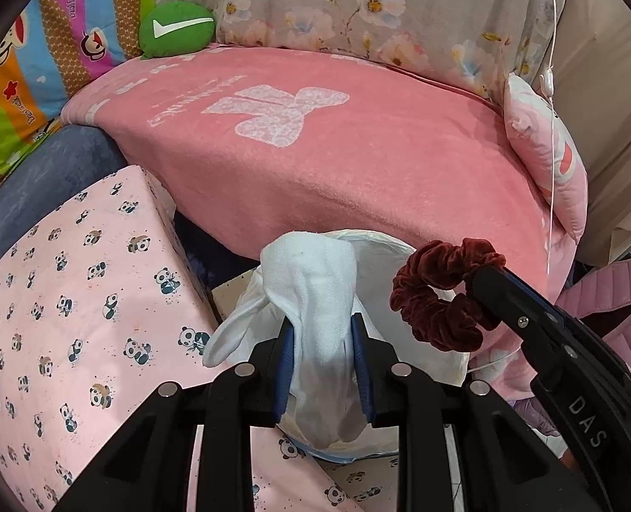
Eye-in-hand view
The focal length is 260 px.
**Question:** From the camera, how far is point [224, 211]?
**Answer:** The depth of point [224, 211] is 0.437 metres.

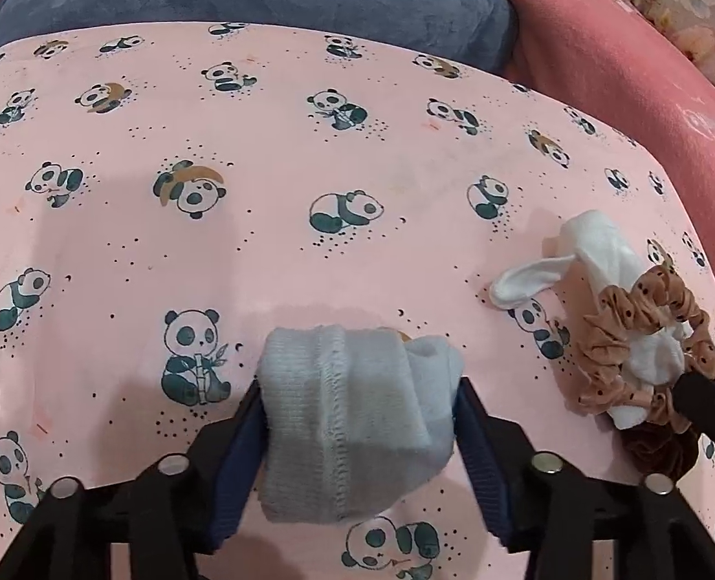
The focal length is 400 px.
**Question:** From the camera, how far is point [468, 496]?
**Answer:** The depth of point [468, 496] is 0.127 metres.

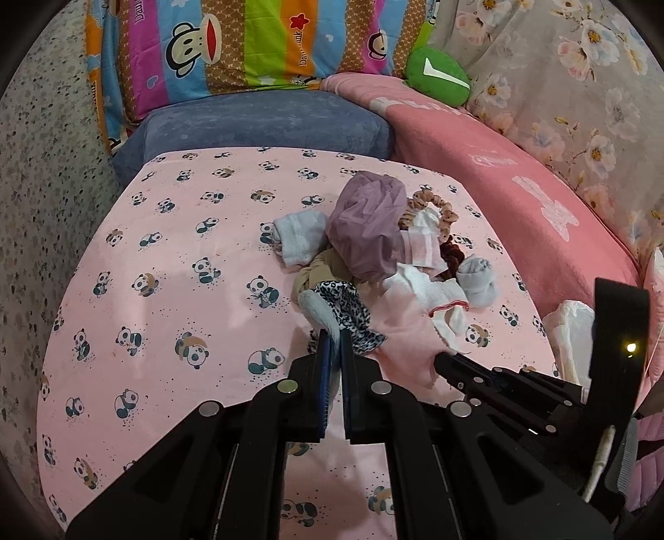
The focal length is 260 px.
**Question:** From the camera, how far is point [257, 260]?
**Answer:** The depth of point [257, 260] is 0.267 metres.

